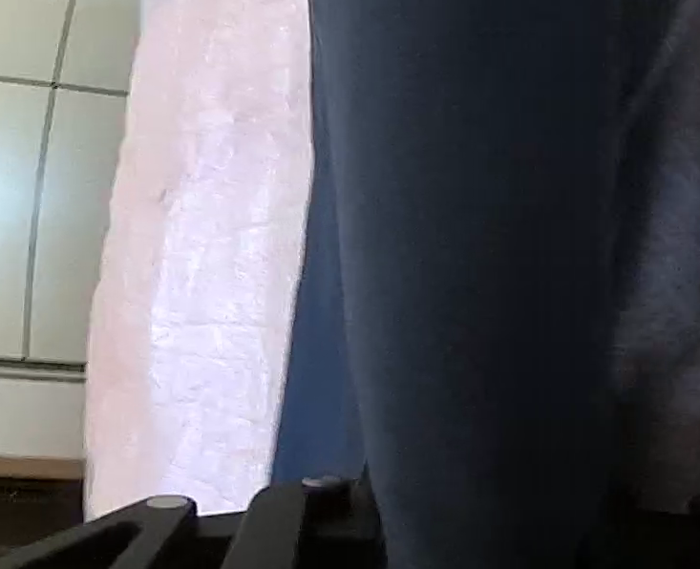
Question: Tell me how far into the scene the point at (x=668, y=453) sits, measured from the camera.
A: 0.398m
B: 0.122m
C: 0.220m
Answer: B

Question: Judging from the image, how far is the point at (x=457, y=157) from the point at (x=668, y=453)?
A: 0.017m
B: 0.028m
C: 0.049m
D: 0.084m
Answer: D

Question: Out of the point at (x=27, y=298) and the point at (x=457, y=157), which one is the farther away?
A: the point at (x=27, y=298)
B: the point at (x=457, y=157)
Answer: A

Question: From the camera, how far is the point at (x=264, y=516)?
A: 0.020m
B: 0.055m
C: 0.033m
D: 0.092m
Answer: D

Question: Find the difference in distance from the camera, the point at (x=155, y=11) versus the point at (x=565, y=256).
A: 6.591m
B: 3.654m
C: 1.123m
D: 2.026m
Answer: C

